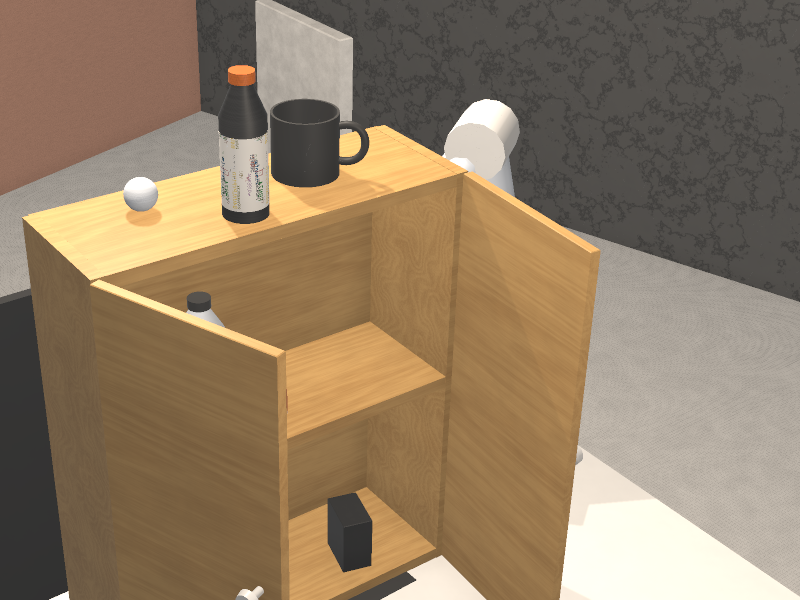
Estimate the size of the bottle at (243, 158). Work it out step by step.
Physical size ≈ 18.1 cm
Endpoints: (241, 65), (245, 223)
Apparent size = √((245 - 241)² + (223 - 65)²) = 158 px
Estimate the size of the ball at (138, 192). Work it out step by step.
Physical size ≈ 3.8 cm
Endpoints: (128, 182), (152, 206)
Apparent size = √((152 - 128)² + (206 - 182)²) = 34 px
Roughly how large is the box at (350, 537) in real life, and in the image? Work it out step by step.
Physical size ≈ 10.9 cm
Endpoints: (350, 493), (350, 570)
Apparent size = 570 - 493 = 77 px
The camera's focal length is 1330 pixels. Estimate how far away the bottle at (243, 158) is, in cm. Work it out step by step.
Depth = focal length × physical size / apparent size = 1330 × 18.1 / 158 = 152.4 cm
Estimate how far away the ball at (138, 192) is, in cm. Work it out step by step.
Depth = focal length × physical size / apparent size = 1330 × 3.8 / 34 = 148.6 cm
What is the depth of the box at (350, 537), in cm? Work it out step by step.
Depth = focal length × physical size / apparent size = 1330 × 10.9 / 77 = 188.3 cm
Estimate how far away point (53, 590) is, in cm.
235.0
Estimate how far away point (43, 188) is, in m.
4.97
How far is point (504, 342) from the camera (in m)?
1.68
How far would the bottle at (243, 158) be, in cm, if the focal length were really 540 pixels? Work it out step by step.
Depth = focal length × physical size / apparent size = 540 × 18.1 / 158 = 61.9 cm
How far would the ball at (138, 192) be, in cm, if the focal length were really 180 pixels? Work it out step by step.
Depth = focal length × physical size / apparent size = 180 × 3.8 / 34 = 20.1 cm
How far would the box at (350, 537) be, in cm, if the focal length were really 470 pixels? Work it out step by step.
Depth = focal length × physical size / apparent size = 470 × 10.9 / 77 = 66.5 cm
